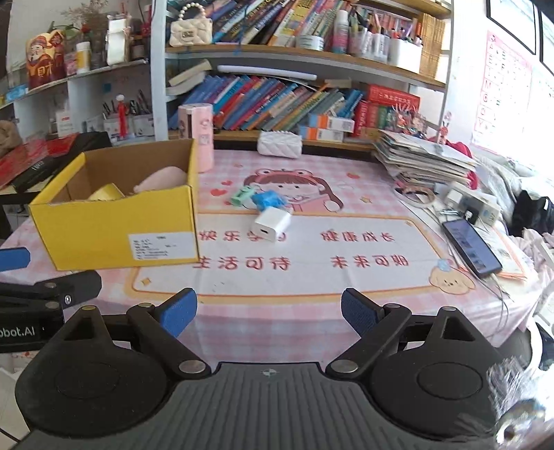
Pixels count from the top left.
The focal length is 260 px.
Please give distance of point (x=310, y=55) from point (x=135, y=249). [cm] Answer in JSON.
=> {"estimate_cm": 73}
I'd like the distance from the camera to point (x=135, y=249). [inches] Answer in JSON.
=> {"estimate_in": 12}
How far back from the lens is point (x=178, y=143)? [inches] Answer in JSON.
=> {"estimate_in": 18}
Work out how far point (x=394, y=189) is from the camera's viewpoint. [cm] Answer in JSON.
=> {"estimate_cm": 60}
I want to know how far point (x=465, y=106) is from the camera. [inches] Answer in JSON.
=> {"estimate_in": 35}
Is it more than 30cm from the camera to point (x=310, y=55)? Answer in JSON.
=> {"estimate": true}
